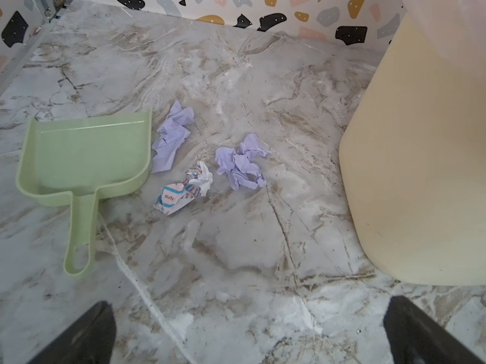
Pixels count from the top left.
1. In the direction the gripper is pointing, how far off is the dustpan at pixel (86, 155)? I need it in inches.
8.5
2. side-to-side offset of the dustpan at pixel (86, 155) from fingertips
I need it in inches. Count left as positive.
+6.9
